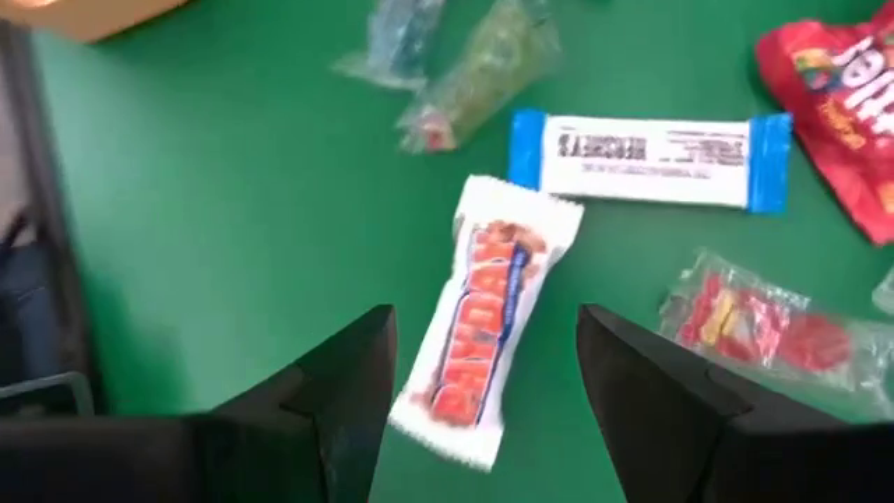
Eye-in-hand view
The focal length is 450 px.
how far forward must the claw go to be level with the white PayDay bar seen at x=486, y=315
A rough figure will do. 4cm more.
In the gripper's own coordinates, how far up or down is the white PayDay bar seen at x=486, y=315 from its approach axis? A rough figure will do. Go 2cm down.
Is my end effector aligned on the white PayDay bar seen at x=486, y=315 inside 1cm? nope
